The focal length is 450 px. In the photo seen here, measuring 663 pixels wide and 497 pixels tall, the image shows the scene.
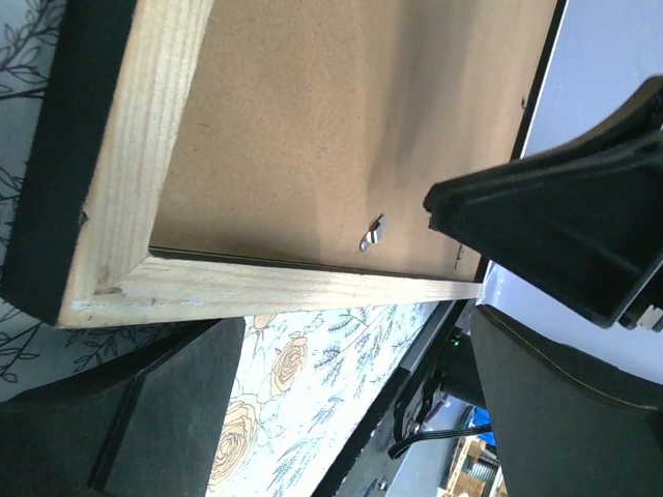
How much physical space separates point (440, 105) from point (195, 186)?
162mm

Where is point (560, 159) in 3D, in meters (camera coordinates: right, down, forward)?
(0.098, -0.038, 0.184)

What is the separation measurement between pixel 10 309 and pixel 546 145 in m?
0.62

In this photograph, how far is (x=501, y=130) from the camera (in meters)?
0.35

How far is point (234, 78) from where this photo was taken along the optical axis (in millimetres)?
114

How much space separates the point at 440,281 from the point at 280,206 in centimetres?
18.9

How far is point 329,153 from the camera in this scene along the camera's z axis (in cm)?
15.9

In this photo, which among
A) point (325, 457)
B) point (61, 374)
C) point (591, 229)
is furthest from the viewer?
point (325, 457)

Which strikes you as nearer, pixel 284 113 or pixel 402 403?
pixel 284 113

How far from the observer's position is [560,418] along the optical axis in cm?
8.0

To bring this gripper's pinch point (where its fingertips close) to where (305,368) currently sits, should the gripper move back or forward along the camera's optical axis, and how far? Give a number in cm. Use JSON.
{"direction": "forward", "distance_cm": 6.2}

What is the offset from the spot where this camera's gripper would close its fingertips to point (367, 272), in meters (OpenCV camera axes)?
(0.008, -0.009, 0.059)

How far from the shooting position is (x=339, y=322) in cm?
22.9

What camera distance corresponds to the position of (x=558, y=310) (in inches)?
26.14

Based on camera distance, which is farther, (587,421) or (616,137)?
(616,137)

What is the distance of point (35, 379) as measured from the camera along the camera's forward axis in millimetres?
102

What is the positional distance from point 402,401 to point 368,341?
0.12 meters

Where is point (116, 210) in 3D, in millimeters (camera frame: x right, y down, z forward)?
(-39, -7, 85)

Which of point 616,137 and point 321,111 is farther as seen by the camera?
point 616,137

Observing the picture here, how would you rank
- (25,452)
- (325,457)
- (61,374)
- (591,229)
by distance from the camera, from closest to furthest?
(25,452) → (61,374) → (591,229) → (325,457)

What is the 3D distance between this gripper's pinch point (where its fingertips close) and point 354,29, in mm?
95

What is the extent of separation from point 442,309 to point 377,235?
22.3 centimetres

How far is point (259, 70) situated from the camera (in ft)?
0.39

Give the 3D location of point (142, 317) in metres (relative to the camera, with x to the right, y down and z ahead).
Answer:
(-0.040, 0.015, 0.098)

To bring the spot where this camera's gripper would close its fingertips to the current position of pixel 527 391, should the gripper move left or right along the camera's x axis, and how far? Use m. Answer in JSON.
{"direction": "right", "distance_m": 0.035}

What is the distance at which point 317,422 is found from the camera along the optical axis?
0.785 feet

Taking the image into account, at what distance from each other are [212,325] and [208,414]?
0.02 m
